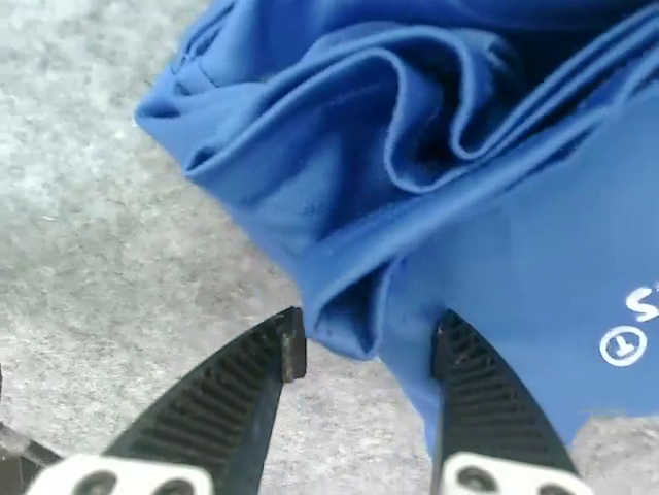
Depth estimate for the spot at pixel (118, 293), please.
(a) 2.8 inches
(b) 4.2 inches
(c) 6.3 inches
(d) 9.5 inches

c

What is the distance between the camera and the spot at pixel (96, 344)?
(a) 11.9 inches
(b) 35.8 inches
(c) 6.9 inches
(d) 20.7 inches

c

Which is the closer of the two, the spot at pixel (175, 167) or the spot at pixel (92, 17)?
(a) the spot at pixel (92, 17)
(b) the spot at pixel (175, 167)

a

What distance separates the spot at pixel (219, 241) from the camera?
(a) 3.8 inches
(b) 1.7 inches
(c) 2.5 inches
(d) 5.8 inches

d

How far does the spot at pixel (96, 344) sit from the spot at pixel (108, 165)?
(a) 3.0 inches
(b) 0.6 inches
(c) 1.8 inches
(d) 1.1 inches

a

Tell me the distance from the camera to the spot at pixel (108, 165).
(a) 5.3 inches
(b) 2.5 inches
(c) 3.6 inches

a

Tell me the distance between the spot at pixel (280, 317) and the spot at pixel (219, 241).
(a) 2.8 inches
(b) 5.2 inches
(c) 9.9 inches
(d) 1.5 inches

d

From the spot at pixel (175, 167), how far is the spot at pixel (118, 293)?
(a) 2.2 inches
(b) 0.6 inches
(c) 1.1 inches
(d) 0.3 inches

a

